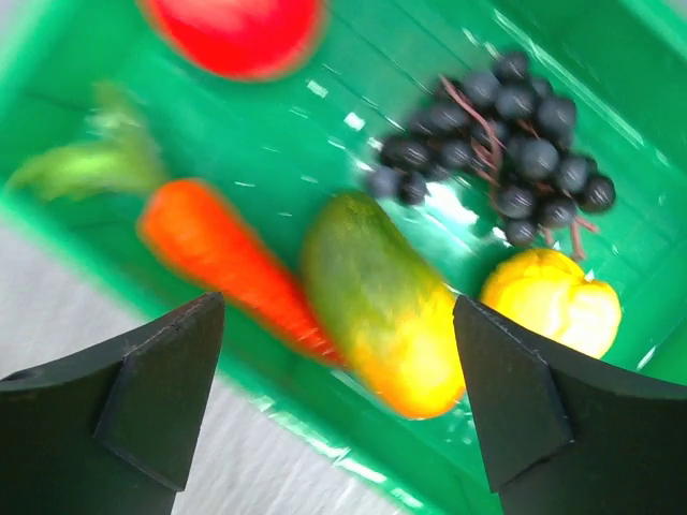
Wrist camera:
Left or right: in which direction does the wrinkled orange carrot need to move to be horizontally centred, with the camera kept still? Right.
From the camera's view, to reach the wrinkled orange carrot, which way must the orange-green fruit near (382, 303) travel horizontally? Left.
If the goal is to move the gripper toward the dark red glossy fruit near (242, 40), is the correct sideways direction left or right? Left.
